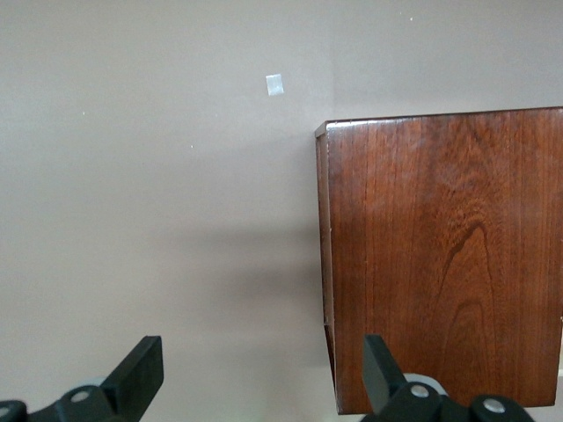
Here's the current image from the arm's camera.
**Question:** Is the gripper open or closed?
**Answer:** Open

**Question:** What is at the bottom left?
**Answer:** It is a black gripper finger with round metal fasteners.

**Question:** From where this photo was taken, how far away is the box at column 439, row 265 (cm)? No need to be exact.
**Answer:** 37cm or so.

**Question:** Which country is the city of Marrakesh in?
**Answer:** Marrakesh is in Morocco.

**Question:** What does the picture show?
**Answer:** A robot gripper's two black fingers are in front of a plain pale grey surface and a dark reddish-brown wooden piece with a glossy finish.

